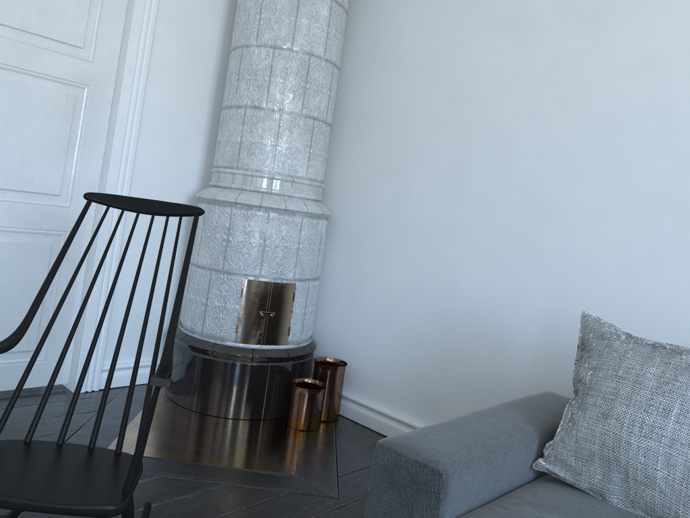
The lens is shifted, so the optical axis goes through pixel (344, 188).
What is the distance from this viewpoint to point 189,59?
10.6ft

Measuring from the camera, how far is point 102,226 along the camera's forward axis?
9.58ft

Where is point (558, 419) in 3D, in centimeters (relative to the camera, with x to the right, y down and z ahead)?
(69, 75, 192)

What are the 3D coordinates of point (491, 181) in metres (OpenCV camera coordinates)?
(0.66, -0.03, 2.69)

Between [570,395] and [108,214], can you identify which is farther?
[108,214]

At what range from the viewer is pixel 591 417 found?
162 centimetres

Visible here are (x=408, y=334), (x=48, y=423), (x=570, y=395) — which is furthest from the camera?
(x=408, y=334)

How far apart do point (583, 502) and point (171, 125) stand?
254 centimetres

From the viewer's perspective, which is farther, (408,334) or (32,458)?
(408,334)

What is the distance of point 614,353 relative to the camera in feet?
5.60

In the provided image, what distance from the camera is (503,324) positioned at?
2566 mm

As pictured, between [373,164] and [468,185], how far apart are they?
1.98ft

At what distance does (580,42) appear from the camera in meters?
2.49

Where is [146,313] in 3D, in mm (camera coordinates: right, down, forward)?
(-596, 378, 1783)

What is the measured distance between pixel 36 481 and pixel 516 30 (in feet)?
7.99

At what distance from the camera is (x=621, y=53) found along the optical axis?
2.37 m

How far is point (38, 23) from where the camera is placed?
2716mm

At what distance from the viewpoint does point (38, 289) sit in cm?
280

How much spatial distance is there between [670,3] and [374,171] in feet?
5.04

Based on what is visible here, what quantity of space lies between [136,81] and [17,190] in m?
0.76

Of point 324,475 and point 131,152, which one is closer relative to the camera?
point 324,475

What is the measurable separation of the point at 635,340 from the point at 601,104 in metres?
1.04

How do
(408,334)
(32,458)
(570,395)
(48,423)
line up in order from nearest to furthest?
(32,458) < (570,395) < (48,423) < (408,334)
